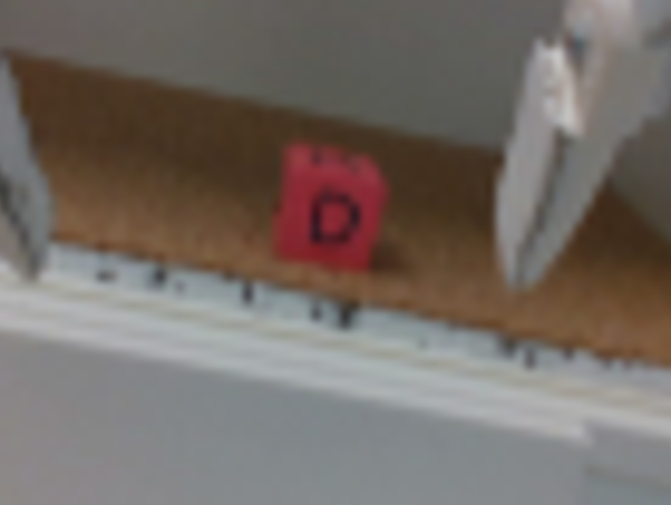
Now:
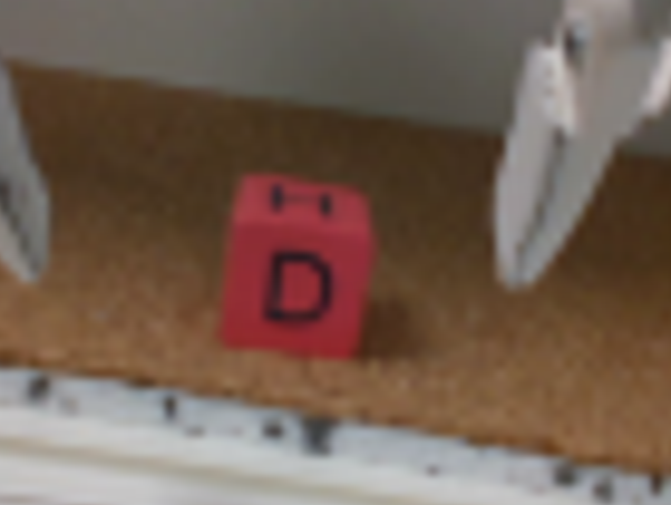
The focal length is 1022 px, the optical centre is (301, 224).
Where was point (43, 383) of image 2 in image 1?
[163, 273]
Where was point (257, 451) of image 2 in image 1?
[306, 324]
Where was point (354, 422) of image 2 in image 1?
[372, 306]
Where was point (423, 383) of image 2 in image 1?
[414, 288]
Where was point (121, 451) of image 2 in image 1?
[218, 317]
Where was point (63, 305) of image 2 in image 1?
[162, 227]
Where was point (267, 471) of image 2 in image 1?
[315, 334]
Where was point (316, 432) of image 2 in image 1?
[345, 312]
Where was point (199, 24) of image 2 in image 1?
[203, 39]
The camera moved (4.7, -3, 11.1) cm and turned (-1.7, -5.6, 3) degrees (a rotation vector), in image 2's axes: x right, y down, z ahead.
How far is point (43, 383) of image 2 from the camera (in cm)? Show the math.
Same point in image 1: (163, 273)
Lens distortion: small
Corrected for the turn = (163, 273) rotated by (1.7, 5.6, -3) degrees = (266, 247)
Disparity in x = 266 − 43 = 223 px
Pixels from centre = 266 − 301 = -35 px
Depth = (focal length × move right − pixels from centre × move ahead) / disparity = (1022 × 4.7 − (-35) × 11.1) / 223 = (4803.4 − (-388.5)) / 223 = 5191.9 / 223 = 23.3 cm
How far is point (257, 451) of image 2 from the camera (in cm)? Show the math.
Same point in image 1: (306, 324)
Lens distortion: small
Corrected for the turn = (306, 324) rotated by (1.7, 5.6, -3) degrees = (411, 291)
Disparity in y = 291 − 451 = -160 px
Pixels from centre = 291 − 224 = 67 px
Depth = (focal length × move down − pixels from centre × move ahead) / disparity = (1022 × (-3) − 67 × 11.1) / (-160) = (-3066 − 743.7) / (-160) = -3809.7 / (-160) = 23.8 cm
